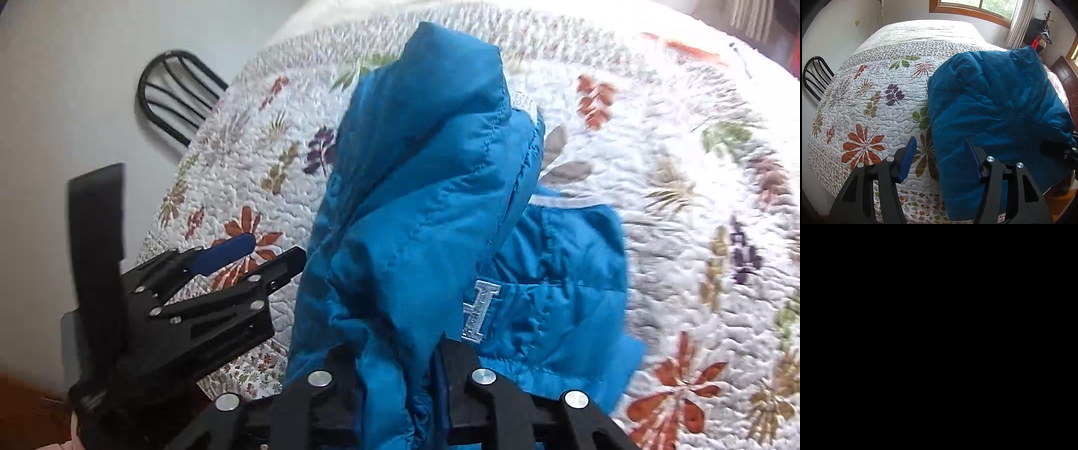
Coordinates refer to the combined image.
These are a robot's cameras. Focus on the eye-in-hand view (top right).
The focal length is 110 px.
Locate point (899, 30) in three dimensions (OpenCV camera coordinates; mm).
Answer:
(-337, -674, 616)

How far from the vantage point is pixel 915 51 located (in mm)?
430

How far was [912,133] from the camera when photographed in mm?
256

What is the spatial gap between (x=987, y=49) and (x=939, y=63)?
13.58 inches

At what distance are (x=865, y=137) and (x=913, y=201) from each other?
213mm

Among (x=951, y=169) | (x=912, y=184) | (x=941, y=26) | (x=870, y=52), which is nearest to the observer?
(x=951, y=169)

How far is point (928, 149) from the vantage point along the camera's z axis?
0.238 meters

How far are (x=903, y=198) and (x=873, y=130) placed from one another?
0.649 ft

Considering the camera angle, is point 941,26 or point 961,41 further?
point 941,26

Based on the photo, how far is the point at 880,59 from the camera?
1.331 feet

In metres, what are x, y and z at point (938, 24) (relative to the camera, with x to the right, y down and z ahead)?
(-0.023, -0.777, 0.683)

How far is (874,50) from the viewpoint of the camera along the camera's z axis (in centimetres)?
46.0

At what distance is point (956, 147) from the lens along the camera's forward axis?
0.134 metres

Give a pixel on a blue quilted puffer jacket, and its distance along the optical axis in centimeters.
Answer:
(991,110), 13.0 centimeters

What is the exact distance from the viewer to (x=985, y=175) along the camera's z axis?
6.0cm

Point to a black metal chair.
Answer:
(816,75)

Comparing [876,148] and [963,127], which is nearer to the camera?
[963,127]

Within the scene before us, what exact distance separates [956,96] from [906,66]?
1.016 ft

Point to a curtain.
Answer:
[1018, 22]

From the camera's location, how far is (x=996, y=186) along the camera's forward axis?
46 mm

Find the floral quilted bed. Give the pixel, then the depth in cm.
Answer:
(871, 103), 29.1 cm
